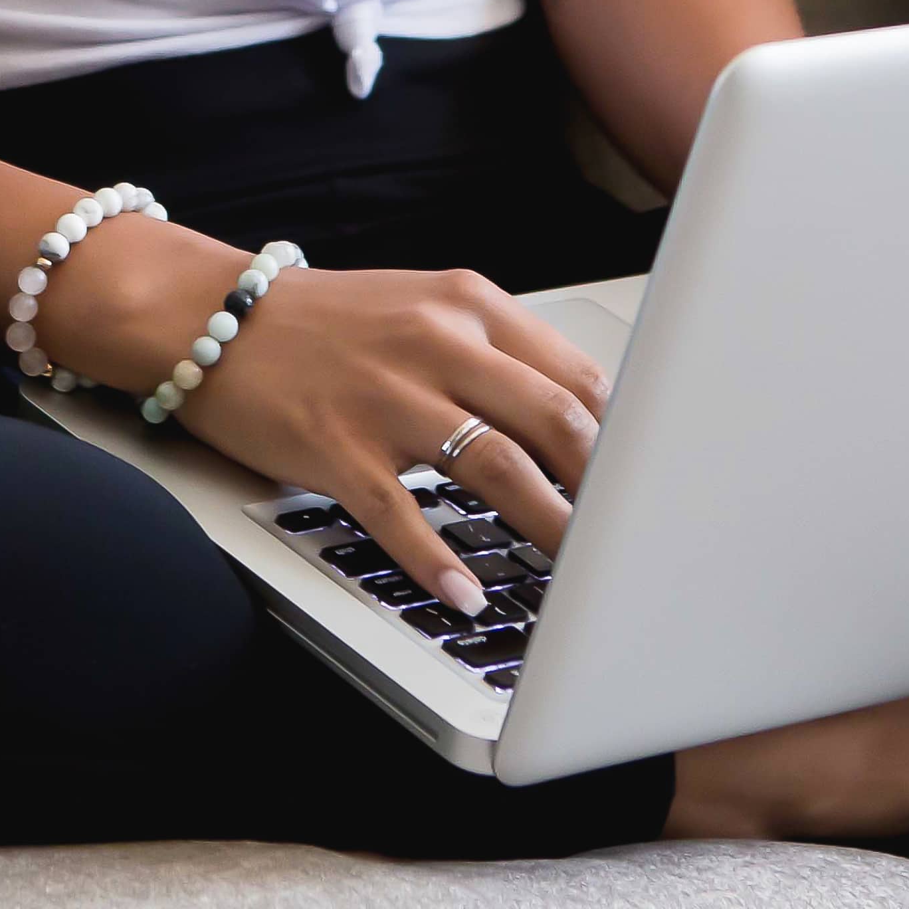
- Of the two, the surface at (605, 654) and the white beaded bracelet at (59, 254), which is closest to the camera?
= surface at (605, 654)
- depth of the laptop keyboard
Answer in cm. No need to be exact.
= 85
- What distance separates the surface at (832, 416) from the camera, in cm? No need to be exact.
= 77
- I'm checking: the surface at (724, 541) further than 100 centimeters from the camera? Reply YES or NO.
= NO.
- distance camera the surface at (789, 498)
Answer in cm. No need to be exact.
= 78
